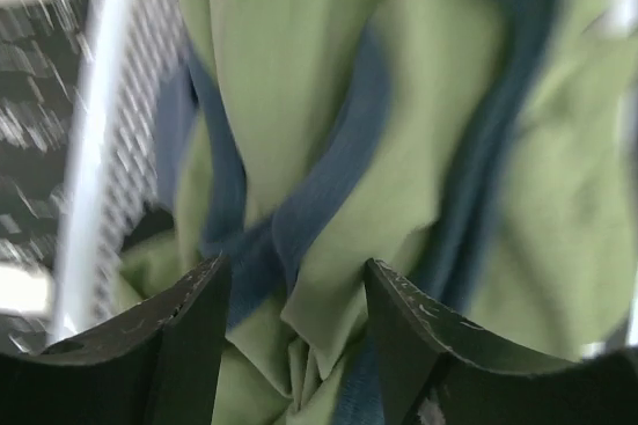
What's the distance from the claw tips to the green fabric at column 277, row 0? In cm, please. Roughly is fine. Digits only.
10
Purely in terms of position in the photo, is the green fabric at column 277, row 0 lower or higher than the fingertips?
higher
